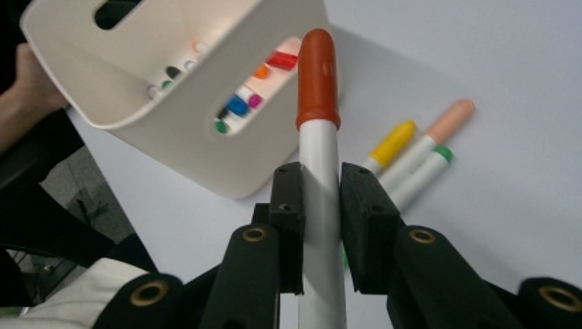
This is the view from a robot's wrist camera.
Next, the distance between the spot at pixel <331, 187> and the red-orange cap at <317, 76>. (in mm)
45
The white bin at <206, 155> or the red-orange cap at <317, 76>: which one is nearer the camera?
red-orange cap
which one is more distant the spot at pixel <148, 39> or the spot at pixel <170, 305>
spot at pixel <148, 39>
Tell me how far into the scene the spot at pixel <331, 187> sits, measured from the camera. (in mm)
93
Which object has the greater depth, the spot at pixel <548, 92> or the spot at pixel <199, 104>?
spot at pixel <548, 92>
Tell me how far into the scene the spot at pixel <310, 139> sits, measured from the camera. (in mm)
101
